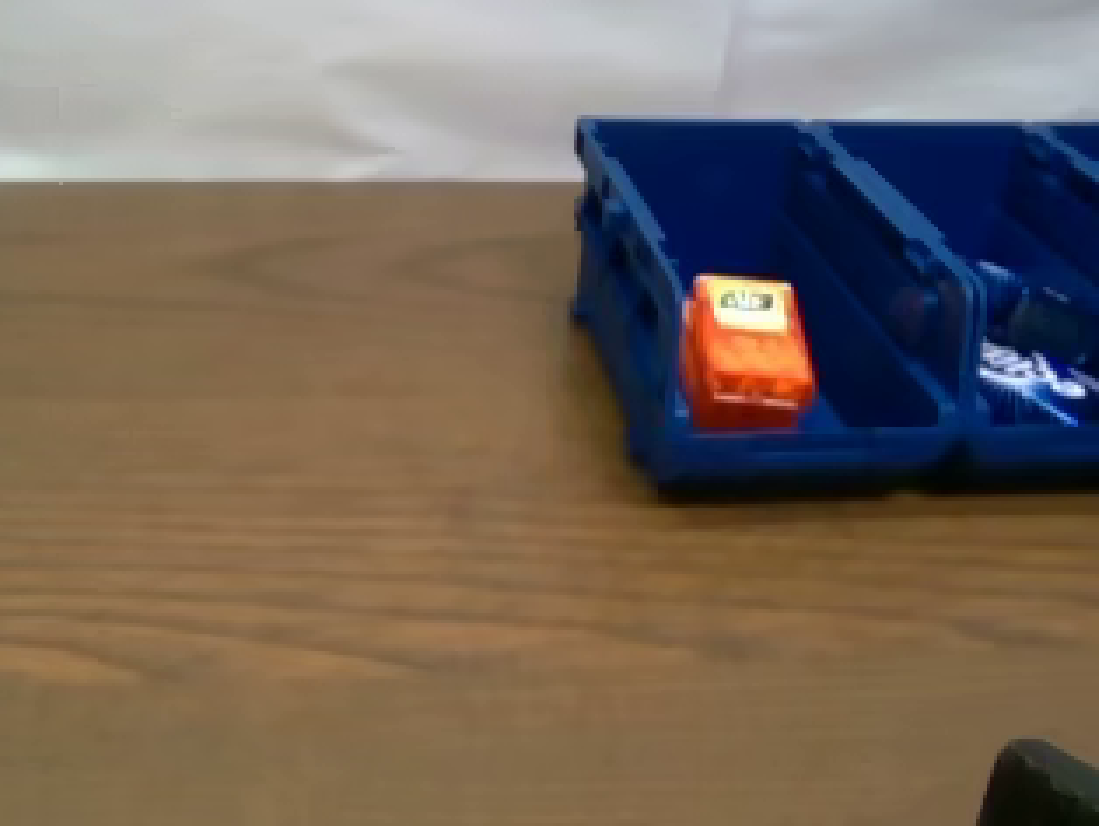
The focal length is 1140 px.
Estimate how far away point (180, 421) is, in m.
0.42
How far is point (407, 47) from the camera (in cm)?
56.5
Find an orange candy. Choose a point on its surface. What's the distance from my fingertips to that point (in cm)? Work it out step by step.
Where the fingertips would meet: at (412, 808), depth ≈ 9.6 cm
Orange candy: at (750, 372), depth ≈ 37.9 cm
Forward = object depth - fingertip depth = 37.9 - 9.6 = 28.3 cm
Right of the fingertips ≈ 11.4 cm
Down from the fingertips ≈ -4.1 cm
Distance = sqrt(forward^2 + right^2 + down^2) = sqrt(28.3^2 + 11.4^2 + (-4.1)^2) = 30.8 cm
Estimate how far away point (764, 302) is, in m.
0.40
